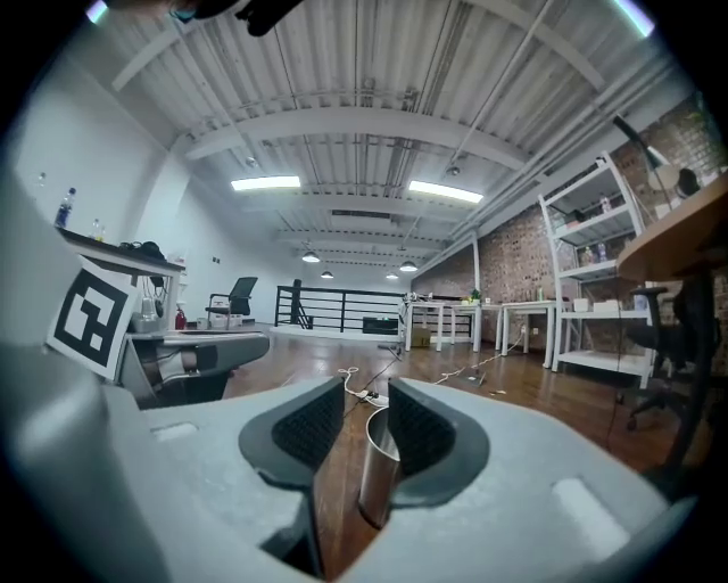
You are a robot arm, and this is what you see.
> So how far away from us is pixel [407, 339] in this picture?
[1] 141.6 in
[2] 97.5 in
[2] 97.5 in
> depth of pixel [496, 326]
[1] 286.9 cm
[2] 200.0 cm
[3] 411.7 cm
[1] 286.9 cm
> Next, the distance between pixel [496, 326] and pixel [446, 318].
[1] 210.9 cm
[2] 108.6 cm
[2] 108.6 cm
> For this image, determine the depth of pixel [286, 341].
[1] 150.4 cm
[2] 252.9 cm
[2] 252.9 cm
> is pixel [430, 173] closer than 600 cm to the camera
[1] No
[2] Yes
[2] Yes
